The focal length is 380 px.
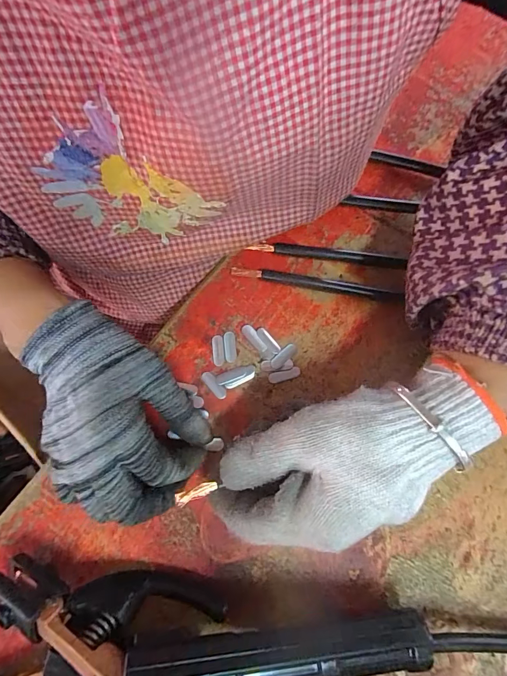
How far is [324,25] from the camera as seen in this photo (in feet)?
0.51

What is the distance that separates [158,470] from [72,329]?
94mm

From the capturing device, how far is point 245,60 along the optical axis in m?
0.15

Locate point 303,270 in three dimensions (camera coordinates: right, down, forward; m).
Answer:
(0.038, -0.052, 0.292)

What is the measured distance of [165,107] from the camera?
0.17m

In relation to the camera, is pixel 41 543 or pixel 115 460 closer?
pixel 115 460

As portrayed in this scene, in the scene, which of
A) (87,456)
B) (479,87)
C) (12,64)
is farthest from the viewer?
(479,87)

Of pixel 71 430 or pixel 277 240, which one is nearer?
pixel 71 430

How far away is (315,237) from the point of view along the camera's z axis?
296mm

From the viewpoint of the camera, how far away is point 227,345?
27.3 cm

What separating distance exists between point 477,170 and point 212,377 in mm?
205

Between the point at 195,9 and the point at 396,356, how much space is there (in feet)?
0.74

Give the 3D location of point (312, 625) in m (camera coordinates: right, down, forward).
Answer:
(0.035, 0.169, 0.224)

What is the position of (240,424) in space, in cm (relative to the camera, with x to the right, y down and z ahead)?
(-0.9, 5.9, 26.2)

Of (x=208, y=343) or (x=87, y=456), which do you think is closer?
(x=87, y=456)

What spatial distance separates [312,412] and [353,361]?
92 mm

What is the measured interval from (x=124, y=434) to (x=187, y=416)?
0.05 m

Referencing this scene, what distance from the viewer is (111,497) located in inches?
8.10

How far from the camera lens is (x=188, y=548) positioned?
241mm

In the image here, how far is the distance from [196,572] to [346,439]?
5.44 inches

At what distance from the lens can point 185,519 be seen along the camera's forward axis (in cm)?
24.6

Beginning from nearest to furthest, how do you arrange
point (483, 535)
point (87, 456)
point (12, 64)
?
1. point (12, 64)
2. point (87, 456)
3. point (483, 535)

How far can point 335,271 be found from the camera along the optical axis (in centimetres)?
28.9
